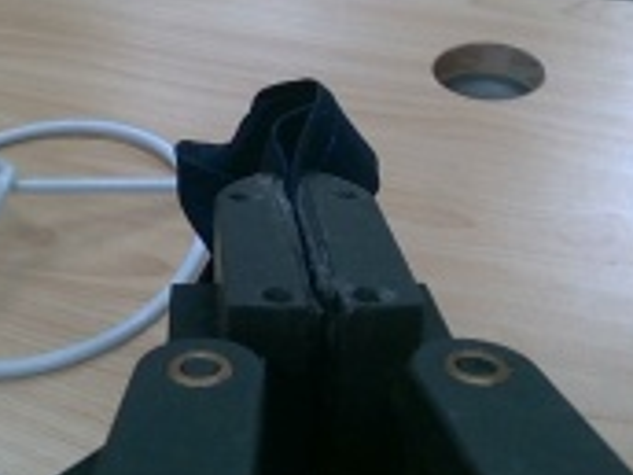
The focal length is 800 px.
Prompt: What's the depth to the spot at 329,428?
Response: Roughly 84 mm.

Prompt: I'm trying to figure out if the spot at 351,381 or the spot at 200,108 is closer to the camera. Which?
Response: The spot at 351,381, it seems.

Prompt: What's nearer the camera in this picture, the spot at 355,303 or the spot at 115,215?
Response: I'd say the spot at 355,303.

Prompt: Give me the range from the camera to the spot at 149,156.
Response: I'd estimate 332 mm.

Prompt: Not the pixel distance, the real one: how far is the spot at 609,156 from the spot at 355,303?
Response: Roughly 274 mm in a straight line.

Prompt: Would the spot at 609,156 be more than 700 mm from the camera in this shot? Write 1 for yes and 0 for no.
Response: 0

